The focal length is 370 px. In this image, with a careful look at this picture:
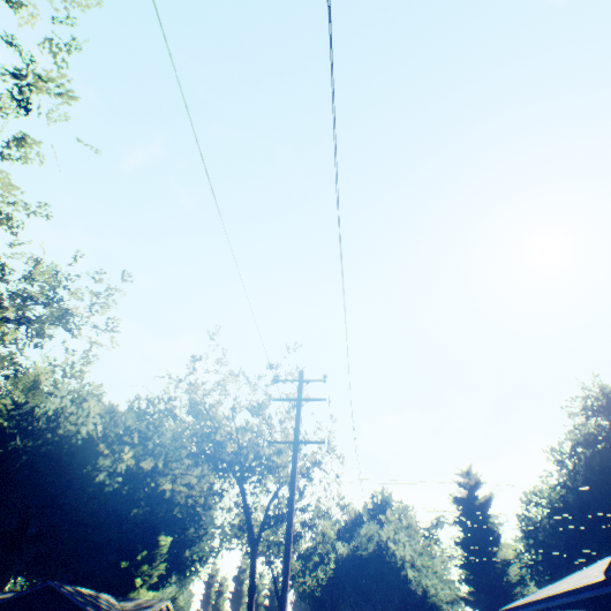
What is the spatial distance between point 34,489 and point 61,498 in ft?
19.8

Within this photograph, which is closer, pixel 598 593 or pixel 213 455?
pixel 598 593

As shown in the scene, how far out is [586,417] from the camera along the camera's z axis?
47.1 metres

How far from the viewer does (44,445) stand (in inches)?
2113

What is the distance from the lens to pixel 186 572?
63.2 m

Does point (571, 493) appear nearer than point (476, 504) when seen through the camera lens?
Yes

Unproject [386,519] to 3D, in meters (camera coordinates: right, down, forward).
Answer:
(16.51, 43.77, 72.56)

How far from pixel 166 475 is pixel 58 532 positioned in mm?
15330

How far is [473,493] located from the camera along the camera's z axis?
47.4 meters

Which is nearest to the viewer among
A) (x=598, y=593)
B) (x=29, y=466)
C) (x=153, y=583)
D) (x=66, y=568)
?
(x=598, y=593)

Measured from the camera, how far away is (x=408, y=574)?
5450 cm

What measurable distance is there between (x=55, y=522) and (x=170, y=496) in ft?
62.8

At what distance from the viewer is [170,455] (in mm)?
55736

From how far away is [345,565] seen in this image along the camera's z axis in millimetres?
60180

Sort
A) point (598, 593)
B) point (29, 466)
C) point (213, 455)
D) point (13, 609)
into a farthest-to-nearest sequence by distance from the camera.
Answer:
1. point (29, 466)
2. point (213, 455)
3. point (13, 609)
4. point (598, 593)

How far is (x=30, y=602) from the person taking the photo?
90.5 ft

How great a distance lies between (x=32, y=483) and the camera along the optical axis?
4851cm

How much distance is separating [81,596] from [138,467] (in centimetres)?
2556

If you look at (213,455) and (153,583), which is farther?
(153,583)

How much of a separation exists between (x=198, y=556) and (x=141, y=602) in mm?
31392

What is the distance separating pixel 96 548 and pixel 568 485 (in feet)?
207

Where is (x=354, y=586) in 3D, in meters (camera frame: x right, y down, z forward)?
(7.77, 44.70, 56.11)

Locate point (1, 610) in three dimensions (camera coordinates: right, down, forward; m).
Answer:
(-23.26, 23.51, 27.36)
